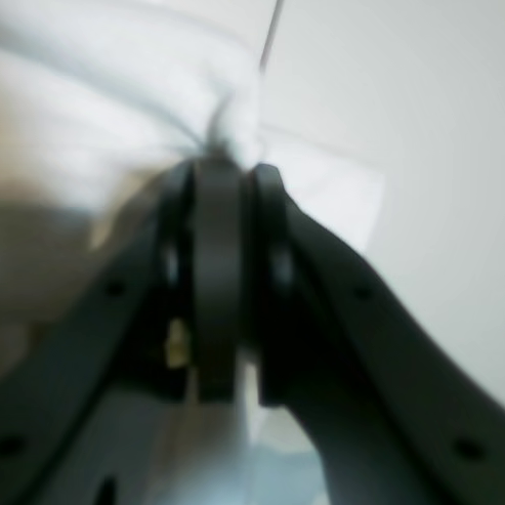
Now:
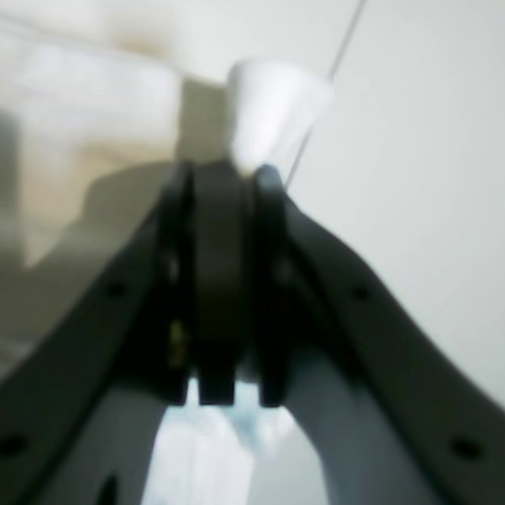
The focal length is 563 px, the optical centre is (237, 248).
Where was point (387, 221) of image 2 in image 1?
[407, 146]
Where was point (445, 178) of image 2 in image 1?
[480, 83]
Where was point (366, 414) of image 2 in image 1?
on the gripper
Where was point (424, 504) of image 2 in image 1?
on the gripper
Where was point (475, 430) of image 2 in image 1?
on the gripper
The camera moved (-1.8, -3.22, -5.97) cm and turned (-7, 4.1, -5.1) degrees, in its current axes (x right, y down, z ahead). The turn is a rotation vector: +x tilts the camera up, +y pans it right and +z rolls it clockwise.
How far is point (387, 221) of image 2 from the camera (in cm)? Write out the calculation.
In image 1: (407, 146)
Lens distortion: small
Without the rotation = (407, 146) rotated by (7, -4.1, 5.1) degrees = (380, 90)
Disparity in y = 90 − 221 = -131 px
Pixels from centre = 90 − 248 = -158 px
Depth = (focal length × move down − pixels from centre × move ahead) ÷ disparity = (563 × (-3.22) − (-158) × (-5.97)) ÷ (-131) = (-1812.86 − 943.26) ÷ (-131) = -2756.12 ÷ (-131) = 21.0 cm
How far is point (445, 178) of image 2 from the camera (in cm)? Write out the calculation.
In image 1: (480, 83)
Lens distortion: small
Without the rotation = (480, 83) rotated by (7, -4.1, 5.1) degrees = (459, 33)
Disparity in y = 33 − 178 = -145 px
Pixels from centre = 33 − 248 = -215 px
Depth = (focal length × move down − pixels from centre × move ahead) ÷ disparity = (563 × (-3.22) − (-215) × (-5.97)) ÷ (-145) = (-1812.86 − 1283.55) ÷ (-145) = -3096.41 ÷ (-145) = 21.4 cm
